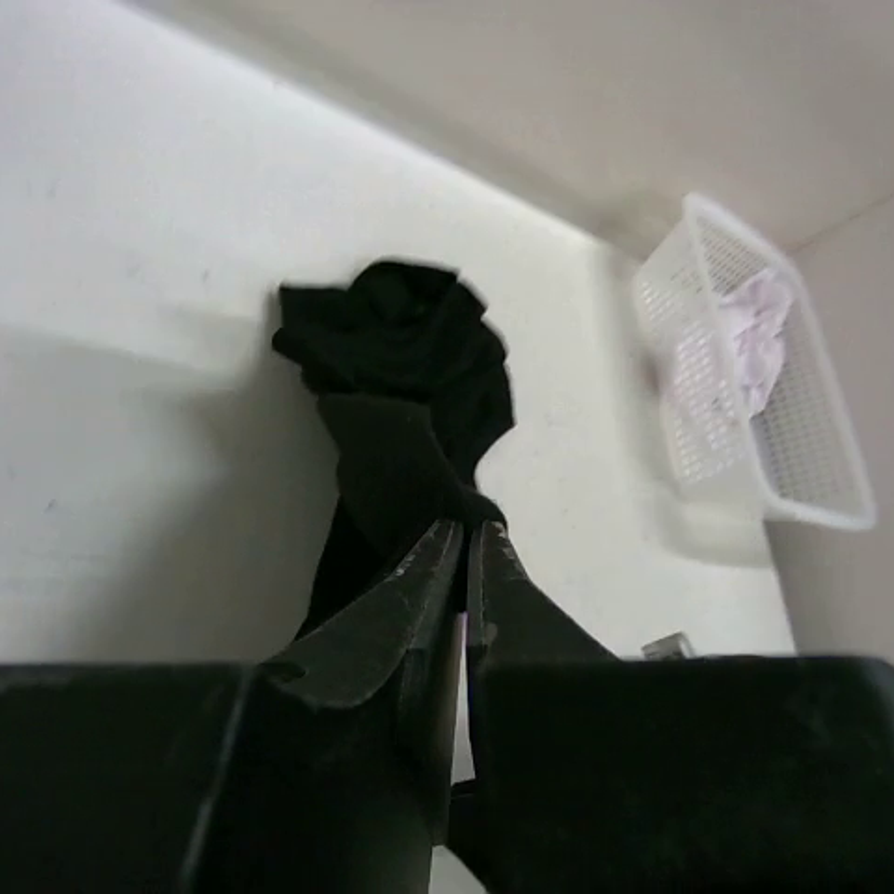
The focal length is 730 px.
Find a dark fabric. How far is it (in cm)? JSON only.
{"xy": [397, 352], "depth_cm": 53.0}
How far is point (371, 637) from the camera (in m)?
0.085
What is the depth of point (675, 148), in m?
0.718
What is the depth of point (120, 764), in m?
0.031
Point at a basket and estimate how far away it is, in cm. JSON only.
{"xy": [786, 460], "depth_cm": 85.6}
